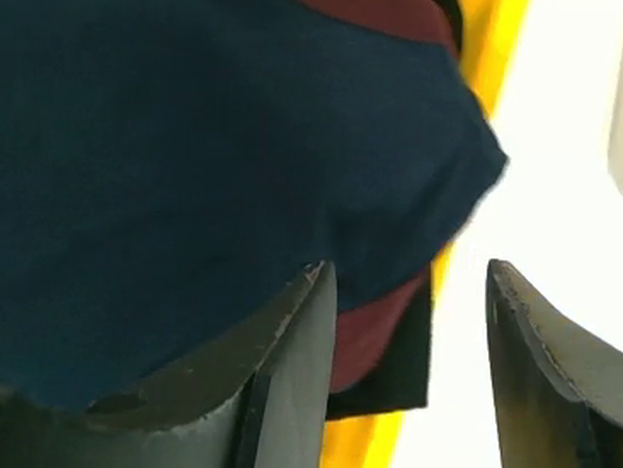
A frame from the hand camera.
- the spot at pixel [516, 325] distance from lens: 10.0 centimetres
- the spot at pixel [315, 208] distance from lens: 17.7 centimetres
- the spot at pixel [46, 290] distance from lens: 18.7 centimetres
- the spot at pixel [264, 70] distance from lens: 17.4 centimetres
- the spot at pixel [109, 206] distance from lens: 18.0 centimetres
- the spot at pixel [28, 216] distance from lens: 18.3 centimetres
